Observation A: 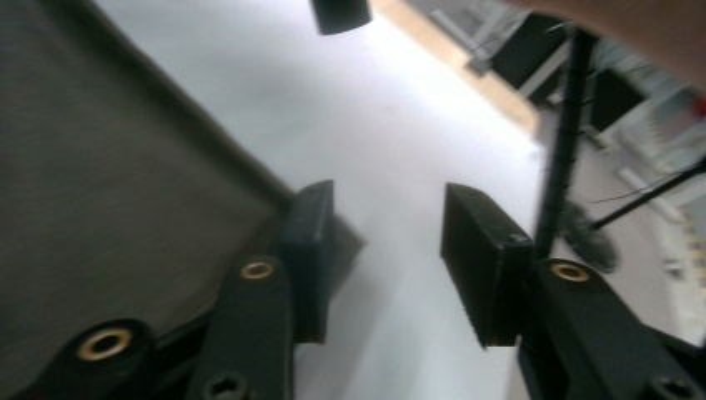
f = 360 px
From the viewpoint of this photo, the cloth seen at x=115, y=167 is 10.6 cm away.
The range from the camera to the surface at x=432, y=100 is 22.7 cm.
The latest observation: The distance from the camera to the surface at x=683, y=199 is 232.8 cm.
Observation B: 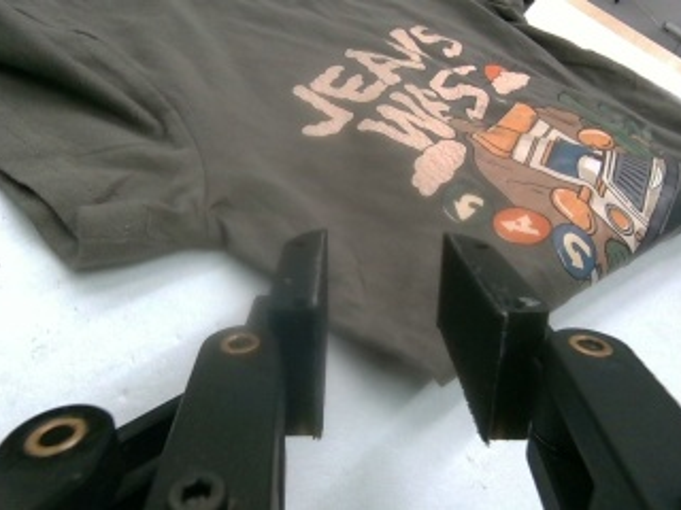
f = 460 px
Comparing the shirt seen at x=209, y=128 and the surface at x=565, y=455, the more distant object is the shirt seen at x=209, y=128.
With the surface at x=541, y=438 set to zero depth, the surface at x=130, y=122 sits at 10.1 cm.
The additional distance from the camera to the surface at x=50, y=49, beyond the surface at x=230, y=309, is 2.5 cm.
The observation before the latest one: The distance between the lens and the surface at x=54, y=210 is 9.2 cm.
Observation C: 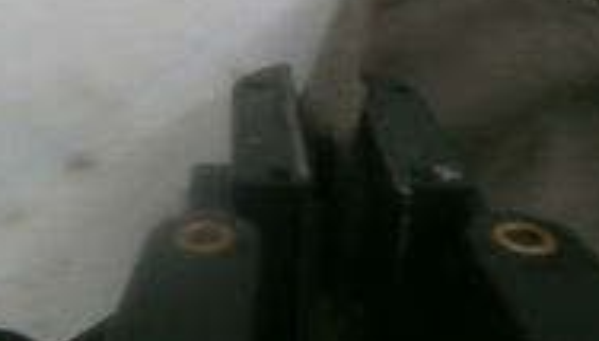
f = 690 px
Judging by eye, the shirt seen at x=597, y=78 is 13.3 cm from the camera.
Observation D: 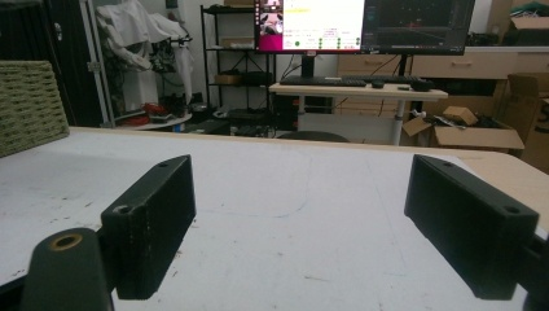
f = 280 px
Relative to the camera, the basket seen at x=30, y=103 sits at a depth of 40.6 cm.
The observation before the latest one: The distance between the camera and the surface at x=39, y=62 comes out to 10.9 cm.
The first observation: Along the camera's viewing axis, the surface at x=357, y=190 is 14.8 cm out.
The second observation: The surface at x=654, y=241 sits 20.8 cm from the camera.
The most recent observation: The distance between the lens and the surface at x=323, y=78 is 163.7 cm.
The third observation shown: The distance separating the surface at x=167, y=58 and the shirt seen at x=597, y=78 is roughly 8.0 cm.
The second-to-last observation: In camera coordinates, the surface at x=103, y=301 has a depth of 9.8 cm.
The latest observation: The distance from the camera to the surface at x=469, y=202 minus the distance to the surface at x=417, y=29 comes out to -138.1 cm.
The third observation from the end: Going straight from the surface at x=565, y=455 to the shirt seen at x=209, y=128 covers 16.5 cm.
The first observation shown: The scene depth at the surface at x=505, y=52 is 215.5 cm.
